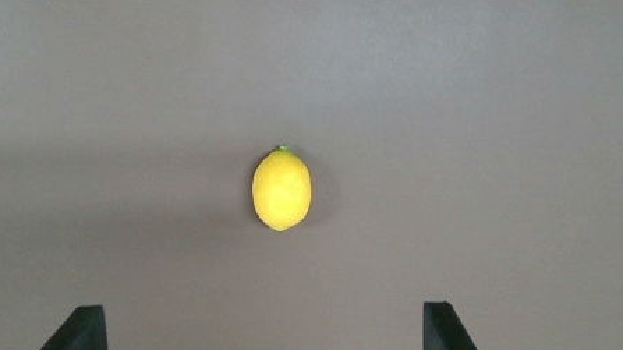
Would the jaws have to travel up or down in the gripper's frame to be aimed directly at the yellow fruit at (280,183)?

down

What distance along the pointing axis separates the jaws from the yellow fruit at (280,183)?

16.4 in

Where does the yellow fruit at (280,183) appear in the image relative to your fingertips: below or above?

above

